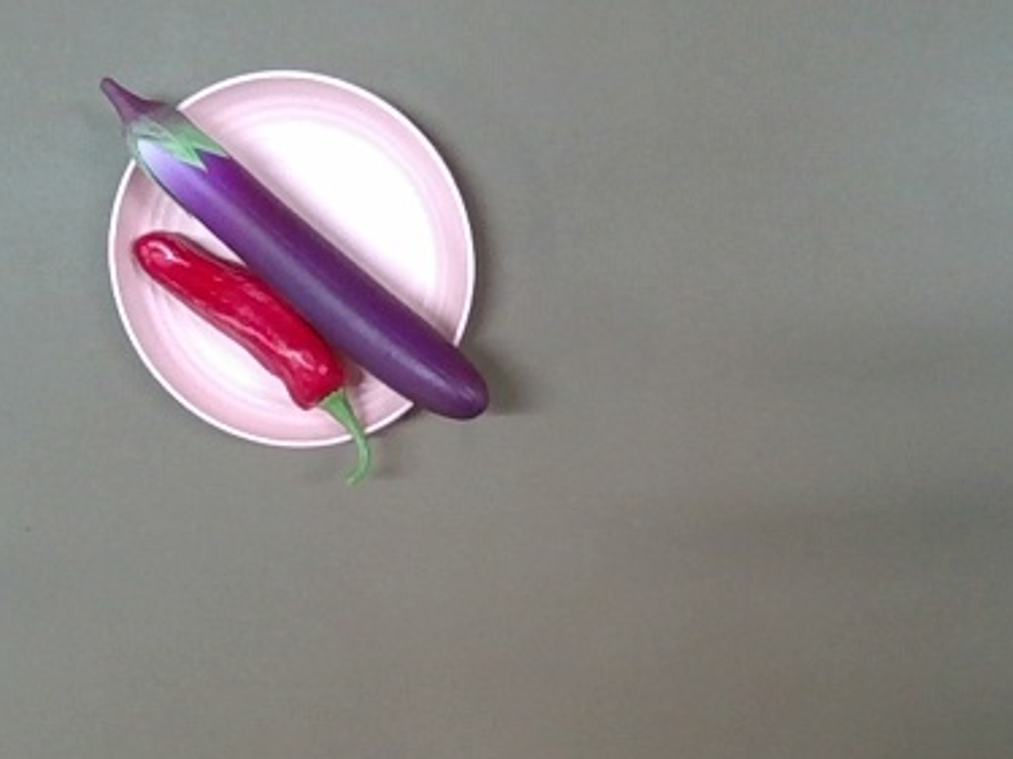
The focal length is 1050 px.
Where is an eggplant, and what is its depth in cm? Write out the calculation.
Location: (352, 311)
Endpoints: (114, 107), (476, 415)
Span in pixels = √((476 - 114)² + (415 - 107)²) = 475 px
True span ≈ 23.9 cm
Distance from the camera = focal length × true span / span in pixels = 1050 × 23.9 / 475 = 52.8 cm
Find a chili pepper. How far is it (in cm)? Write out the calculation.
Location: (225, 293)
Endpoints: (160, 230), (370, 445)
Span in pixels = √((370 - 160)² + (445 - 230)²) = 301 px
True span ≈ 15.9 cm
Distance from the camera = focal length × true span / span in pixels = 1050 × 15.9 / 301 = 55.5 cm
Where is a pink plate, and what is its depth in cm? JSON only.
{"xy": [341, 152], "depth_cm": 56.8}
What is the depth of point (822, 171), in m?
0.568
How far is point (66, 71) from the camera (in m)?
0.570
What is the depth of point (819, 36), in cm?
55.2
